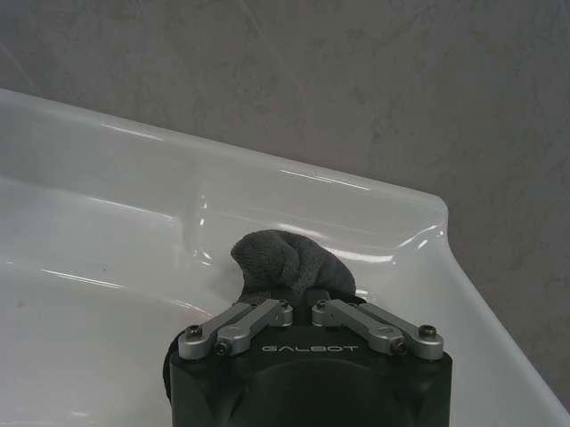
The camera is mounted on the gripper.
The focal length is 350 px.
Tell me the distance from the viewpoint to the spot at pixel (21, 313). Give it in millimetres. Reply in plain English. The estimated depth of the spot at pixel (21, 313) from the camera is 224 mm.
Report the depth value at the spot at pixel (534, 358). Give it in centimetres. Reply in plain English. Seen from the camera, the spot at pixel (534, 358) lies at a depth of 44 cm.
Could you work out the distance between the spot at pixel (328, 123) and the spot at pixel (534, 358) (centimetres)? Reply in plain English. distance from the spot at pixel (328, 123) to the spot at pixel (534, 358) is roughly 41 cm
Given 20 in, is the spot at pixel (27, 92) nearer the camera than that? Yep
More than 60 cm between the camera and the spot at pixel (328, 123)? Nope
